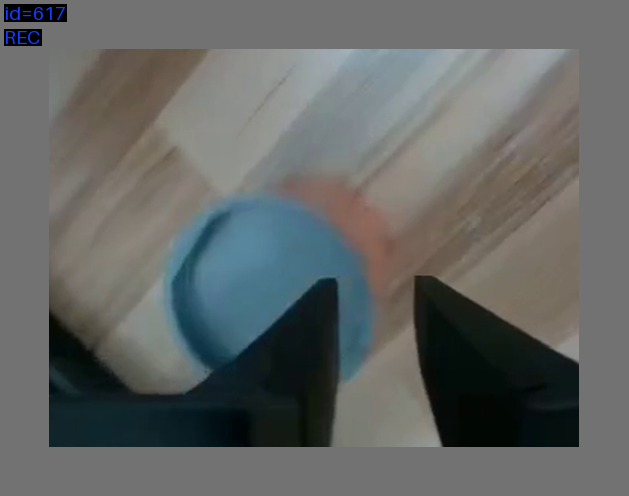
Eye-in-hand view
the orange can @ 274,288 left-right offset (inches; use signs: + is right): -1.0
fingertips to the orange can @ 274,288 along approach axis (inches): 0.8
